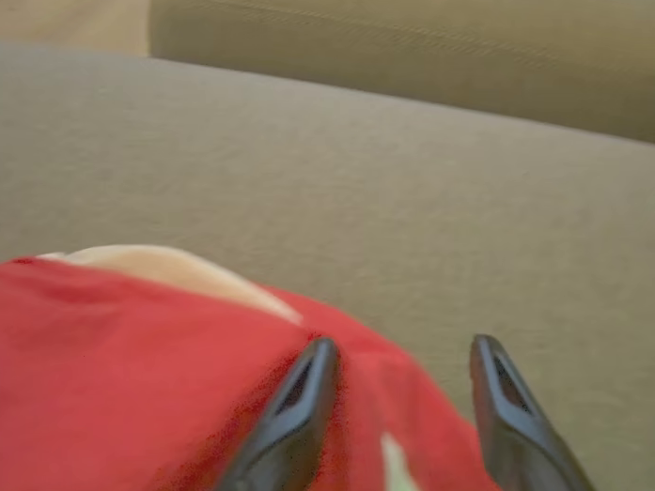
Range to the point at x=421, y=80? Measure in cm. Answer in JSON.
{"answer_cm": 45.1}
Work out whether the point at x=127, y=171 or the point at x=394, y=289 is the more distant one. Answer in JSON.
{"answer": "point at x=127, y=171"}
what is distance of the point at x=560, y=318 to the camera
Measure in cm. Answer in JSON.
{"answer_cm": 20.8}
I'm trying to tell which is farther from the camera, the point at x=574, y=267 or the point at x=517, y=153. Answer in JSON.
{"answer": "point at x=517, y=153"}
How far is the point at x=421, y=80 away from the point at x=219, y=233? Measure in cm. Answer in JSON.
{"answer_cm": 28.7}
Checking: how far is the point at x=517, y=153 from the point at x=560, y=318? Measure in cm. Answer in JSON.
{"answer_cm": 11.7}
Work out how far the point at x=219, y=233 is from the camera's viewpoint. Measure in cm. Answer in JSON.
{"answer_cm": 25.9}
